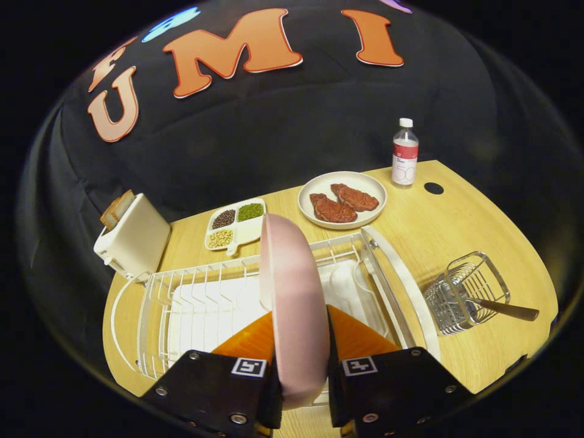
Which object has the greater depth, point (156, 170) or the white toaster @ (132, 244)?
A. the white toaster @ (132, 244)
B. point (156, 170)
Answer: B
